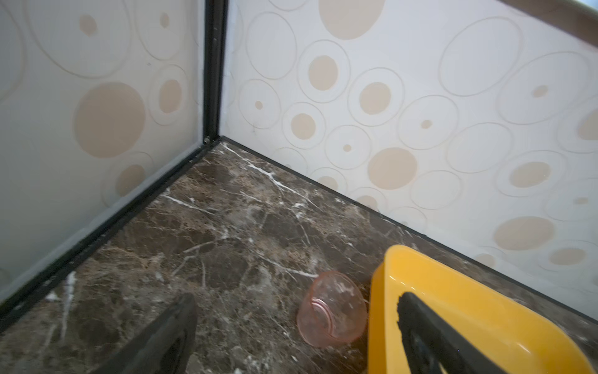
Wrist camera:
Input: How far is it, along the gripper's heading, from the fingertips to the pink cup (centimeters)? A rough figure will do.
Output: 14 cm more.
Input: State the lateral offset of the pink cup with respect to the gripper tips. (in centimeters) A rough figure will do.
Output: Roughly 6 cm right.
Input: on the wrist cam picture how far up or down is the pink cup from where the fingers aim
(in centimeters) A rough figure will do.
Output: Should be 20 cm down.
